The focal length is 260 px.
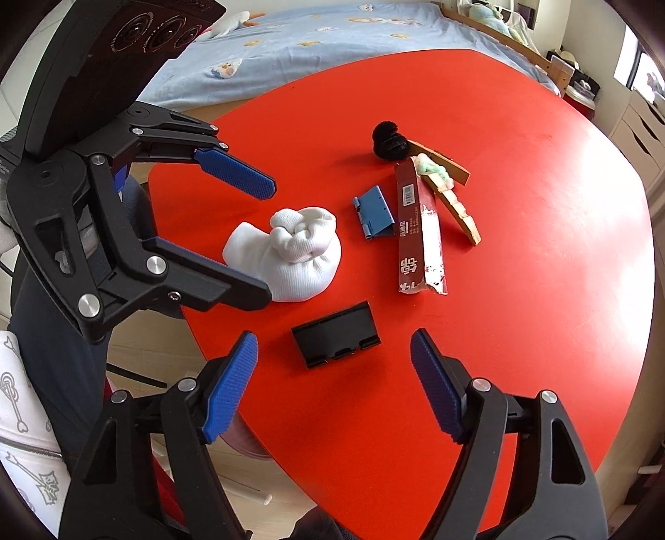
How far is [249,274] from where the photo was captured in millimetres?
132

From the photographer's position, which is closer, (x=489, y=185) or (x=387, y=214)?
(x=387, y=214)

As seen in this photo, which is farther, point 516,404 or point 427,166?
point 427,166

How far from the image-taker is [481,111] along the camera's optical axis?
228 mm

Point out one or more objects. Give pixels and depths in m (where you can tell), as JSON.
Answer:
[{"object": "blue cover", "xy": [315, 33]}, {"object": "torn dark red carton", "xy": [417, 231], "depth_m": 0.141}, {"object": "black fuzzy ball", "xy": [389, 141], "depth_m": 0.173}, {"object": "balled white sock", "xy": [290, 249], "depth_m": 0.112}, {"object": "blue holder", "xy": [374, 211], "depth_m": 0.157}, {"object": "black plastic holder", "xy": [336, 334], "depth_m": 0.124}]

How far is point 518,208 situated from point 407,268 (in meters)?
0.124

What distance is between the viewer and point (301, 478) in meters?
0.101

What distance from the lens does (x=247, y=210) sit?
0.178 m

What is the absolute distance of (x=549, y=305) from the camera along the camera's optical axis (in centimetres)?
12.9

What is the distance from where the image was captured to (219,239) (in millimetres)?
169

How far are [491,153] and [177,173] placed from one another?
308 millimetres

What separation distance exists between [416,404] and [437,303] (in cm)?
5.8

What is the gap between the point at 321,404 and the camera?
120 mm

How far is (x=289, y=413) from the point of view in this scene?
0.389ft

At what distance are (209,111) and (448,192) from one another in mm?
647

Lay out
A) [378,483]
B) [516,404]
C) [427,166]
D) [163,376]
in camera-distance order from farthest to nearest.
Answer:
1. [163,376]
2. [427,166]
3. [378,483]
4. [516,404]

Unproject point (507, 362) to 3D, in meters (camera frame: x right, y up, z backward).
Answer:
(0.104, -0.055, -0.118)

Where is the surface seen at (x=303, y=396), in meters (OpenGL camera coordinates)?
(-0.015, -0.067, -0.122)
